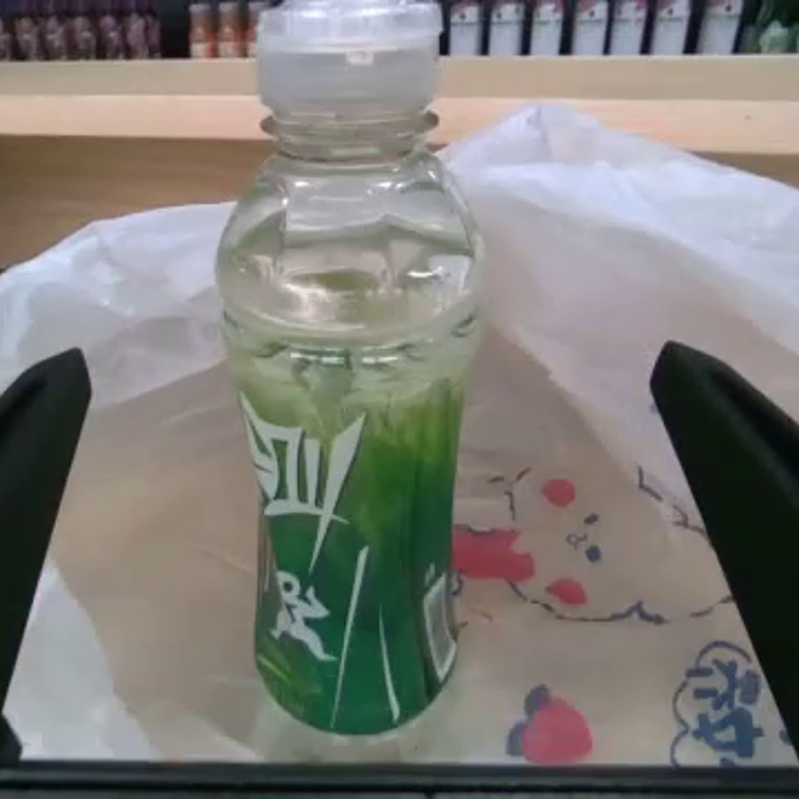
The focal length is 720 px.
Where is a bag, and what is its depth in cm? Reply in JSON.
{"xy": [771, 334], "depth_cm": 23.4}
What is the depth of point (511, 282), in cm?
27.1
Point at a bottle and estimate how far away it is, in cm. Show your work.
Position in the image: (345, 380)
Opposite edges: (231, 370), (467, 370)
Size in pixels = 467 - 231 = 236 px
Real size ≈ 5.8 cm
Distance from the camera = focal length × real size / size in pixels = 720 × 5.8 / 236 = 17.7 cm
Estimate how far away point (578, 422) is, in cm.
30.9
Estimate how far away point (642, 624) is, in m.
0.298
